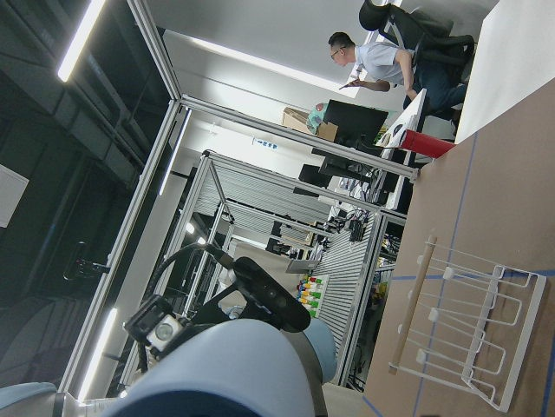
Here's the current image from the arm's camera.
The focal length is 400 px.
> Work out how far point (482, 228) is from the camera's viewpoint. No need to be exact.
35 inches
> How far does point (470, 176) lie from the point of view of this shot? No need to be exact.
41 inches
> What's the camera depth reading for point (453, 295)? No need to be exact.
37 inches
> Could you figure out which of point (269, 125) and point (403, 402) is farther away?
Point (269, 125)
